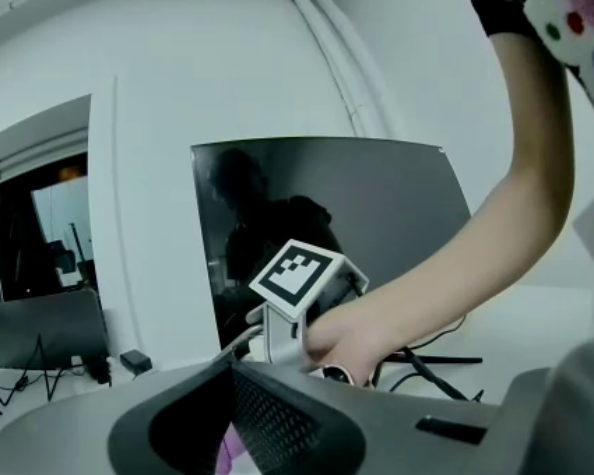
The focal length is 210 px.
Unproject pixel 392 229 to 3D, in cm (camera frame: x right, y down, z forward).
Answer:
(17.4, -1.5, 39.3)

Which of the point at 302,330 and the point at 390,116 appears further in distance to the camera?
the point at 390,116

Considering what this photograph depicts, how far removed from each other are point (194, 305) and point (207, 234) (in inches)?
17.68

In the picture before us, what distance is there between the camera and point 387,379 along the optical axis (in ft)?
1.258

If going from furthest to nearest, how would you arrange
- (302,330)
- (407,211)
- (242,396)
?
(407,211)
(302,330)
(242,396)

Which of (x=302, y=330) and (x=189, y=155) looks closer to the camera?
(x=302, y=330)

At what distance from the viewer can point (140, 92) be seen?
0.609 metres

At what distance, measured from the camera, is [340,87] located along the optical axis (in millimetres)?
954

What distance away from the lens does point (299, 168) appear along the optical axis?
0.357 m

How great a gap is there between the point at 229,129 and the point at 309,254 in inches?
28.87

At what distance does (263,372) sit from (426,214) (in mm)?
468

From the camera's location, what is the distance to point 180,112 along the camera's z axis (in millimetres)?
666

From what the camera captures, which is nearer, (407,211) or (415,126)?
(407,211)

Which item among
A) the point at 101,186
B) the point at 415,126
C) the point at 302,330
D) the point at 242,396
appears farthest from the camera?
the point at 415,126

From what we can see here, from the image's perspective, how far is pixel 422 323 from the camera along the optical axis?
154mm

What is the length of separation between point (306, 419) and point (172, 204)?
0.717 metres

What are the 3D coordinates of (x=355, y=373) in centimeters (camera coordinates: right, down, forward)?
(4.9, 10.1, 14.6)

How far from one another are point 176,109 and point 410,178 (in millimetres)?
800

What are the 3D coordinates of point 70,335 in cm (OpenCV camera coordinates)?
(-64.0, 28.7, 34.6)

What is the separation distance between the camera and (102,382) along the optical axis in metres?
0.287

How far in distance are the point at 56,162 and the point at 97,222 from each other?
0.617 m

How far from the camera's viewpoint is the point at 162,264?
0.580 metres

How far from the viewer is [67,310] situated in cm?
35.4
